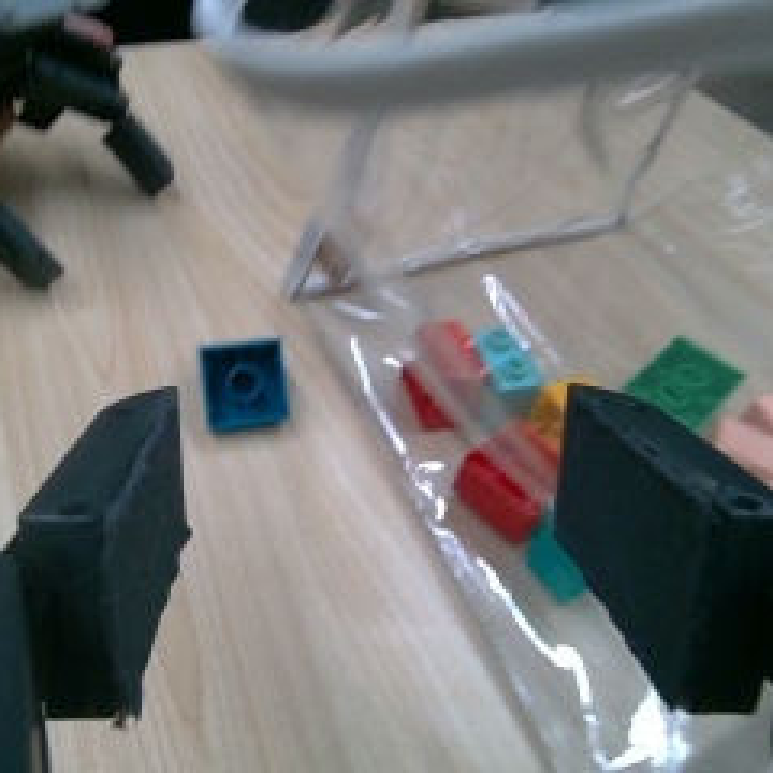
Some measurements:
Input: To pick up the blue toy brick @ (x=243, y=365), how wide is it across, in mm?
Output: 31 millimetres
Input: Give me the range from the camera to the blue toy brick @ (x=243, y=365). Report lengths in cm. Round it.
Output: 27 centimetres
